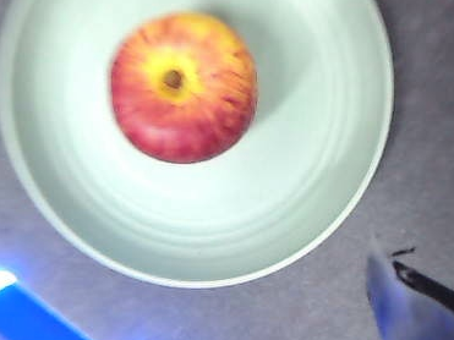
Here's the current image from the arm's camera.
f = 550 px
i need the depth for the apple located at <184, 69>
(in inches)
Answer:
9.3 in
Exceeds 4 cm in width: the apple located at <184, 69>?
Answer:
Yes
